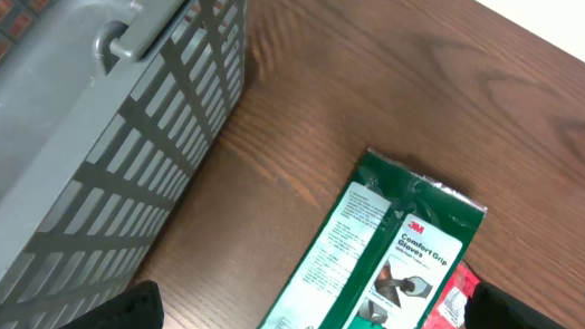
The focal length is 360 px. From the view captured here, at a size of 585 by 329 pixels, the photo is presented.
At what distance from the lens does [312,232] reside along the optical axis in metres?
0.399

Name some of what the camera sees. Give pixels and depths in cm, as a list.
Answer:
- green package (367, 269): 35.5 cm
- grey basket (87, 141): 16.4 cm

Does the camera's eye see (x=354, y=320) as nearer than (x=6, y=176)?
Yes

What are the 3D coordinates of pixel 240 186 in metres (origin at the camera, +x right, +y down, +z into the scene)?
(-0.058, 0.025, 0.409)

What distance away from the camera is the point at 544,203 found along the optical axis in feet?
1.358

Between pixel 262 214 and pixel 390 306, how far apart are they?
16.2 cm

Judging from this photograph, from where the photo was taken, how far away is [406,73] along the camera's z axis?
448 millimetres

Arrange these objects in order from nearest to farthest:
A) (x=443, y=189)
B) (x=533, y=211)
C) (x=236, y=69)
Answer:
(x=236, y=69)
(x=443, y=189)
(x=533, y=211)

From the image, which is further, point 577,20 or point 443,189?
point 577,20

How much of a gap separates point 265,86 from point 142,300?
0.369 metres

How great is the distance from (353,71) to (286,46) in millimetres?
88

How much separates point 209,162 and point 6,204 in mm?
261

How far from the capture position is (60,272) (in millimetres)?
207

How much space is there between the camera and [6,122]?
400mm

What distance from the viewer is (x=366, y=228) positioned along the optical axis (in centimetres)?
37.1

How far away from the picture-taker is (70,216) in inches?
7.37

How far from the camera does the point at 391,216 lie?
367 mm

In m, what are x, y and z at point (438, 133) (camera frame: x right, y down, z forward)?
(0.176, -0.038, 0.431)
